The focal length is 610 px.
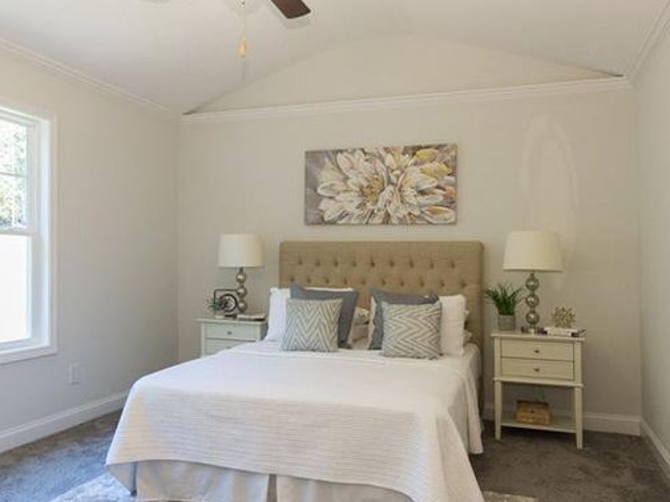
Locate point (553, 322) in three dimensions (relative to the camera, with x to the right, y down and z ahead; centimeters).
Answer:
(154, 52, 461)

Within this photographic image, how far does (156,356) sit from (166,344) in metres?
0.20

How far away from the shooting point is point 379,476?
262cm

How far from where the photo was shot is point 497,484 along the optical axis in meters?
3.44

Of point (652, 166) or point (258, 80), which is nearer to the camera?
point (652, 166)

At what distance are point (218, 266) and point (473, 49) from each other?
2.76 meters

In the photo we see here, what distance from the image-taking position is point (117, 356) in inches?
185

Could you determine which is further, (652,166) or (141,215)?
(141,215)

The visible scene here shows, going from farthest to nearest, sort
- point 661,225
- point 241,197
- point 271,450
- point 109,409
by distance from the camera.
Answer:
point 241,197
point 109,409
point 661,225
point 271,450

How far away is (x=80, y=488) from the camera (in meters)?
3.05

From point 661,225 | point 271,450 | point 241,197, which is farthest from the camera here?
point 241,197

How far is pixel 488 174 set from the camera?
4896 millimetres

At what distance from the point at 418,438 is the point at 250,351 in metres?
1.58

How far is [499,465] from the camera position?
3.77m

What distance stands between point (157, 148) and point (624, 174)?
3.67 m

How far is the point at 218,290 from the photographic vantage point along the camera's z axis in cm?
542

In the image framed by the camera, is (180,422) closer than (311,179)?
Yes

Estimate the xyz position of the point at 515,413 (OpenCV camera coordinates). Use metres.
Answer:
(1.26, 1.17, 4.55)

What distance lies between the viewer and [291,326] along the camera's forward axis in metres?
4.03

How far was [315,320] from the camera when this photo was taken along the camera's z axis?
400cm

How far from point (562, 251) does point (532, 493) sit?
79.0 inches

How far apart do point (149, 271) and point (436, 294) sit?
241 centimetres

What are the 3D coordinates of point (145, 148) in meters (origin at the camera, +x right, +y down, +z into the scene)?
(-1.64, -0.89, 5.09)
